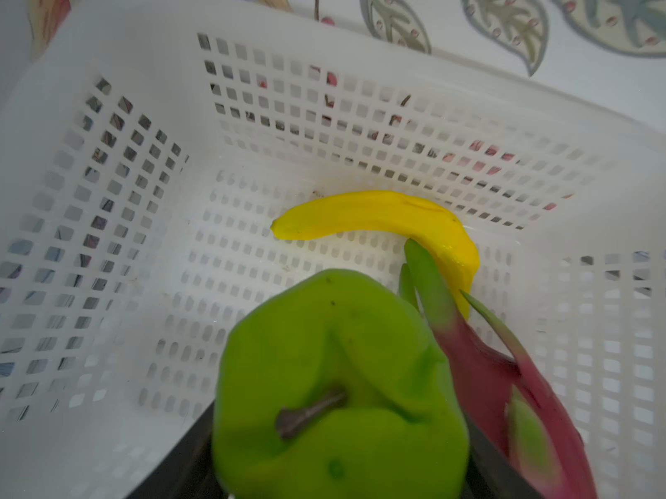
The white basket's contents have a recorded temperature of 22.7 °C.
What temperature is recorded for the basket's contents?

22.7 °C

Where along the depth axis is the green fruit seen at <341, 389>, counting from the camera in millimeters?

Roughly 66 mm.

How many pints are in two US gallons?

16 pints

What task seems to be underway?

moving produce into or out of a basket

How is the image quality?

The light is dim and the picture is a little soft and grainy.

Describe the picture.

A green, apple-like item with a short stem is close to the camera above a white perforated basket holding a yellow banana and a pink and green dragon fruit.

